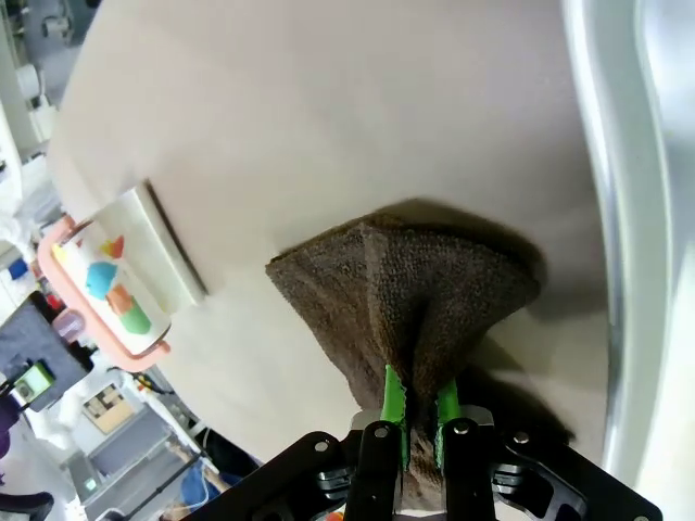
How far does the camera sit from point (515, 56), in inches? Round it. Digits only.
3
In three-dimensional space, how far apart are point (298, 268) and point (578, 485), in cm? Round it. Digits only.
14
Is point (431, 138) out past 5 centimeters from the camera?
yes
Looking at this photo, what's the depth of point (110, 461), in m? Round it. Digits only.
4.55
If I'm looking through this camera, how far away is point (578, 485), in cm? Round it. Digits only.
7
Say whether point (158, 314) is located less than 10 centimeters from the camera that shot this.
no
